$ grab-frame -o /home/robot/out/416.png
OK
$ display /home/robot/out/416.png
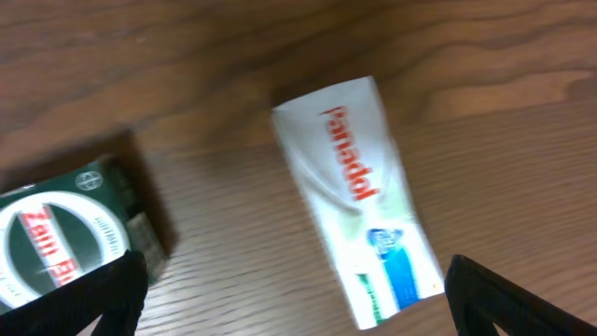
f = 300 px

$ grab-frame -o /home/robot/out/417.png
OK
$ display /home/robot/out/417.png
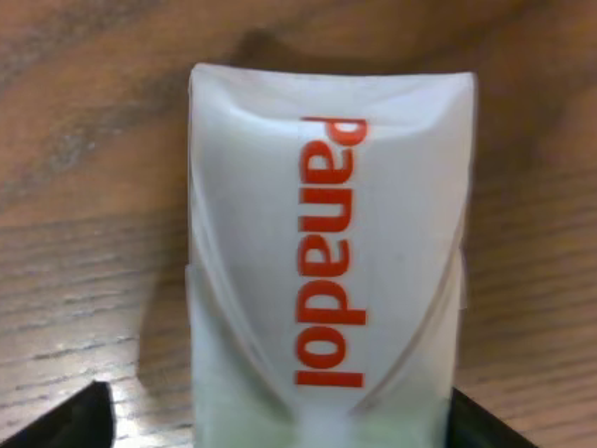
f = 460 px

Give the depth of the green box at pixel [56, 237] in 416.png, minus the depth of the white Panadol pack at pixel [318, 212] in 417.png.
5.6 centimeters
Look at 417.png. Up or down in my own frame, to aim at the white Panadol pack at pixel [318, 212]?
up
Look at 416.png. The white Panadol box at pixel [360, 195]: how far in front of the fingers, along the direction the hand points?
5.3 centimeters
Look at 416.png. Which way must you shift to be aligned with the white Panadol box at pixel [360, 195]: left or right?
right
